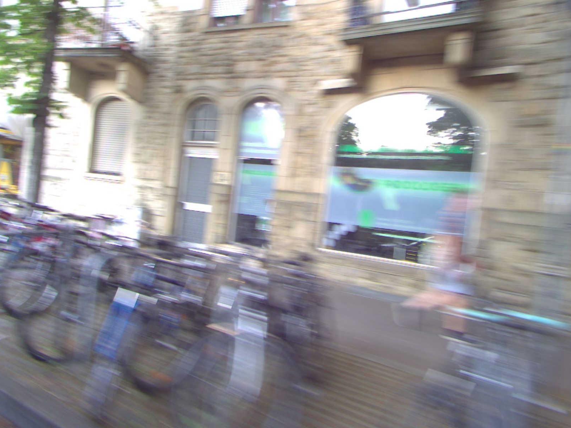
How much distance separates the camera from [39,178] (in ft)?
19.0

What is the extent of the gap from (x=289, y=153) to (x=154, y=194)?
3.71 metres

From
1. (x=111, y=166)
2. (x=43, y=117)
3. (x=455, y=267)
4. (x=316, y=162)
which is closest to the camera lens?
(x=455, y=267)

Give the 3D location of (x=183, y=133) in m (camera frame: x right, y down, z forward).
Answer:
(-2.55, -1.94, 8.91)

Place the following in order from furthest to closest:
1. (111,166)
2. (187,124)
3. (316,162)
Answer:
(111,166) > (187,124) > (316,162)

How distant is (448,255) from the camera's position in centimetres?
419

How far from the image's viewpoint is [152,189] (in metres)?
8.97

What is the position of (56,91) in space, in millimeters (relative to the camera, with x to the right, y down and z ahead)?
(-3770, -1941, 5909)

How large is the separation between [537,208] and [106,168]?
9873 mm

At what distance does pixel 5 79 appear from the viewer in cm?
706

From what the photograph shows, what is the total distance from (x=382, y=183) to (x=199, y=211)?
4493mm

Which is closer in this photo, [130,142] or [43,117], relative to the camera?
[43,117]

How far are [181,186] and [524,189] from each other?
23.9 ft

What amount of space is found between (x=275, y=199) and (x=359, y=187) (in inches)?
73.2

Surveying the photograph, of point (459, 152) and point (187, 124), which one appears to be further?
point (187, 124)

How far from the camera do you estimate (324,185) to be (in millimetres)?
7347

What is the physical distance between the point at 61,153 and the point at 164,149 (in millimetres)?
3337

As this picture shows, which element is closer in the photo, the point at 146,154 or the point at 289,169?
the point at 289,169

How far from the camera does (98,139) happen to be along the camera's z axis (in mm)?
9844

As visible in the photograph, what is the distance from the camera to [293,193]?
759cm

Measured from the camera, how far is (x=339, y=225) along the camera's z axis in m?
7.30

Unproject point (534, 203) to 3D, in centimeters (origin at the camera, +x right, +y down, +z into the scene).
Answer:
(396, -15, 553)

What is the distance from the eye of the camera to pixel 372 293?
21.1 ft
